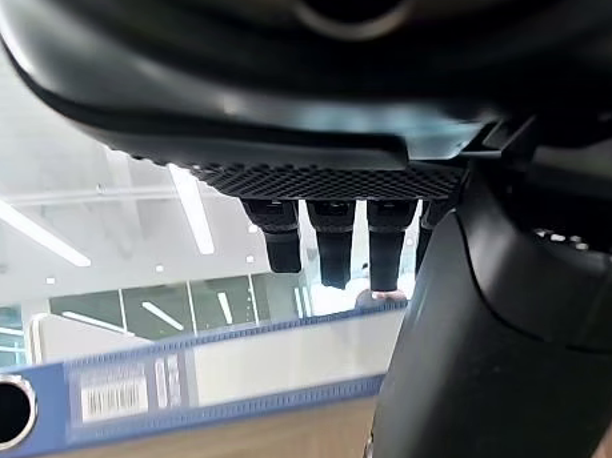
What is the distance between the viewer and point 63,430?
162 millimetres

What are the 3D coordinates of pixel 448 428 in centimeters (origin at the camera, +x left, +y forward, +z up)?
(-2.2, 5.8, -3.1)

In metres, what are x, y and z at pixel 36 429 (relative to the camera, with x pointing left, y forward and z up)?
(0.101, 0.163, -0.077)

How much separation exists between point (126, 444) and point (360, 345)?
9.6 centimetres

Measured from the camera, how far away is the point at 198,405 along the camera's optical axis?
0.529 feet

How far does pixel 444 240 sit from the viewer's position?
6.1 cm

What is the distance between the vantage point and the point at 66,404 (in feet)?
0.534

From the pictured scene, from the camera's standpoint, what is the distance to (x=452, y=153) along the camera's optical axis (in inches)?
2.44

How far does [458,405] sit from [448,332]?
0.038 ft

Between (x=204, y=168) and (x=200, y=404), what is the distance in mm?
119

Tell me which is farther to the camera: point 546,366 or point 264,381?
point 264,381

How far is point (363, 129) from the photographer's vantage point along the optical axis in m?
0.056

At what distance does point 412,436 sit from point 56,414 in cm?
15.3

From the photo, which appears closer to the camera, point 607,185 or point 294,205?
point 607,185

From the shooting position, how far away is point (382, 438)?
7.4 cm

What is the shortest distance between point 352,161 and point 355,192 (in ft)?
0.149

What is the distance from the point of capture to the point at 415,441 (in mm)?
63

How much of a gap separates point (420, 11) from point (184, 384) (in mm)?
158

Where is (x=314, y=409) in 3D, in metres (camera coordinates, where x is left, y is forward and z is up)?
(-0.003, 0.160, -0.074)

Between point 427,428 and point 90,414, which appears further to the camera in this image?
point 90,414

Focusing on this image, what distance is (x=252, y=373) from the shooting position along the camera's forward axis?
0.536ft
